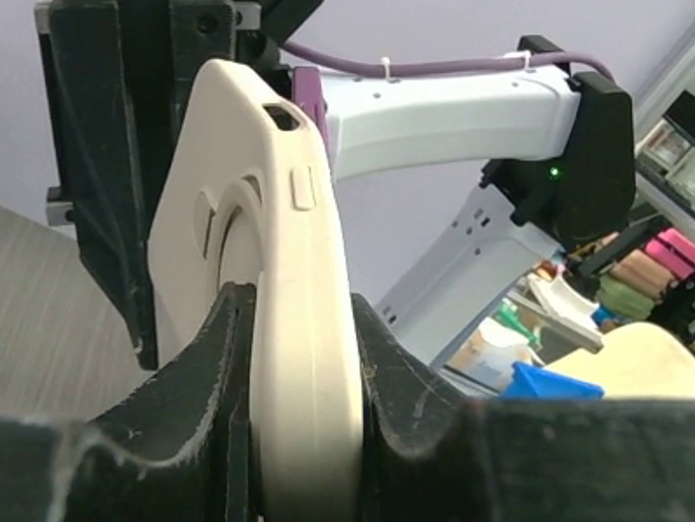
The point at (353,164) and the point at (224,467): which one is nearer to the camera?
the point at (224,467)
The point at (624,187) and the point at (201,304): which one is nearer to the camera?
the point at (201,304)
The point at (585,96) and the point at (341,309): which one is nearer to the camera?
the point at (341,309)
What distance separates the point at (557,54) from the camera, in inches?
18 in
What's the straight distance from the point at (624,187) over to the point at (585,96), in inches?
3 in
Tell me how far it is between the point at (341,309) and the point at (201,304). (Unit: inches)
3 in
